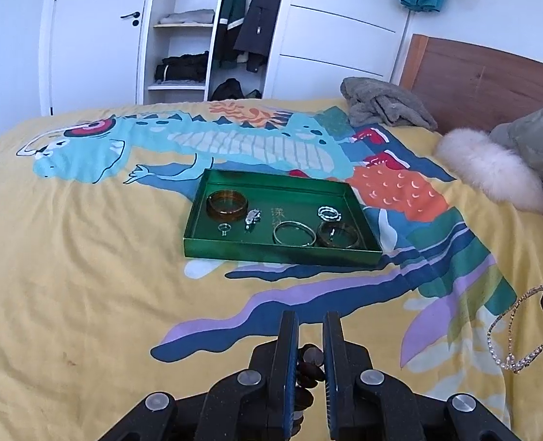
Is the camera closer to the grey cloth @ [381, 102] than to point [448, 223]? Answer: no
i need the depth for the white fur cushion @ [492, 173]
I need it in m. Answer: ~0.503 metres
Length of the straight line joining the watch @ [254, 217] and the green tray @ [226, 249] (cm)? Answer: ~10.6 centimetres
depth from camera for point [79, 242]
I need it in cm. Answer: ~41.0 centimetres
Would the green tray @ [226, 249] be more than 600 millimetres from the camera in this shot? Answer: no
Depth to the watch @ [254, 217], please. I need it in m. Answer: ~0.510 metres
